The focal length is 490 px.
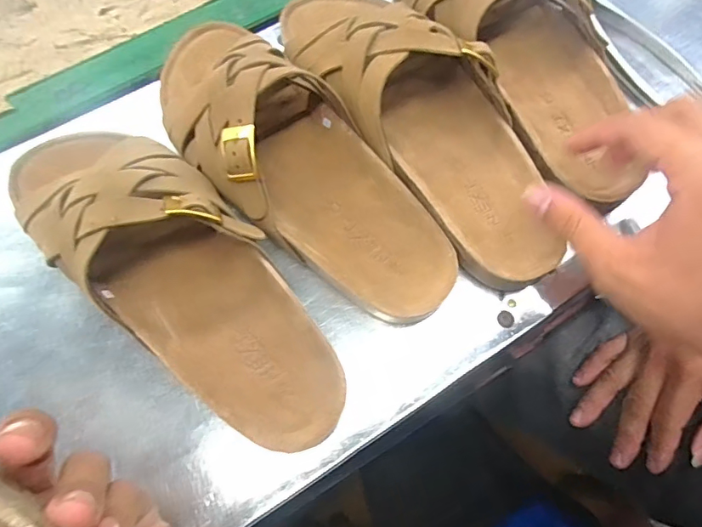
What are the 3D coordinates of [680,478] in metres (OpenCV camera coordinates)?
(0.259, 0.169, 0.385)

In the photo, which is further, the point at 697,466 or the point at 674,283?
the point at 697,466

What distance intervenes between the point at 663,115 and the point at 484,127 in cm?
11.1

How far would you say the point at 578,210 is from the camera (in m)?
0.269

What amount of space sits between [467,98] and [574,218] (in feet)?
0.418

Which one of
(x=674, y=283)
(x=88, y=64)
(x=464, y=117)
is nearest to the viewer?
(x=674, y=283)

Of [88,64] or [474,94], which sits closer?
[474,94]

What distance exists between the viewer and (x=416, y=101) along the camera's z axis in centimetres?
34.7

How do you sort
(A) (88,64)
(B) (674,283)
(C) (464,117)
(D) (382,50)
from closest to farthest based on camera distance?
1. (B) (674,283)
2. (D) (382,50)
3. (C) (464,117)
4. (A) (88,64)

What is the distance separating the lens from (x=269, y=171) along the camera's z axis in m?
0.325

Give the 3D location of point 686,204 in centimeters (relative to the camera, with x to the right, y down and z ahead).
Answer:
(15.8, -2.8, 23.0)

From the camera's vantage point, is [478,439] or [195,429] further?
[478,439]

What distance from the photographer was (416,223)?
308mm

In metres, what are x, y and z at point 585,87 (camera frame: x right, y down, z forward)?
(0.169, -0.126, 0.351)

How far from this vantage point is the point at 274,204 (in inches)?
12.56

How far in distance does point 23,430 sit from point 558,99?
370mm

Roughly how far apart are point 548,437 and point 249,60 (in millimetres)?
383

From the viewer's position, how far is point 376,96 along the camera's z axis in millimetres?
291

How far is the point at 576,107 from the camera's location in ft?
1.154

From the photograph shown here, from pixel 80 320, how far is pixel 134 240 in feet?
0.196

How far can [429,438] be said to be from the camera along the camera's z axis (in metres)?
0.447

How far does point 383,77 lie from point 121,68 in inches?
8.69

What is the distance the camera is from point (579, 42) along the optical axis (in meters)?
0.359
